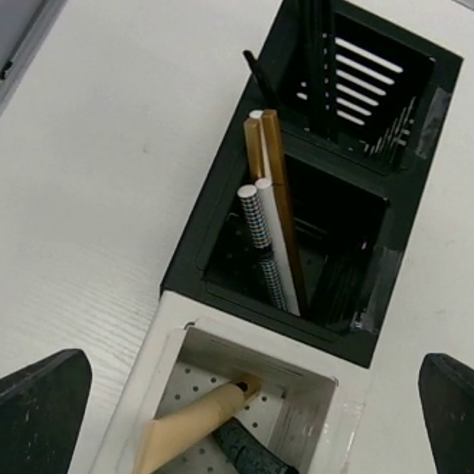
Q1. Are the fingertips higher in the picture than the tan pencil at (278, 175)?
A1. no

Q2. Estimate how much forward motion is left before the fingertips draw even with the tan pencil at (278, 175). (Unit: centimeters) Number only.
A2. 14.5

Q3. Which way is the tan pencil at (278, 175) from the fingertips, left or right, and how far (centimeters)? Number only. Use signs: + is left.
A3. -0.6

